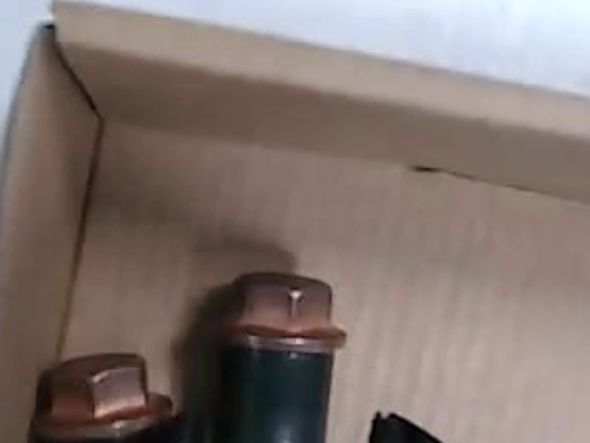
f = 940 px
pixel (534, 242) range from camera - 149 mm
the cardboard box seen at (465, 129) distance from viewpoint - 106 mm
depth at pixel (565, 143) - 105 mm
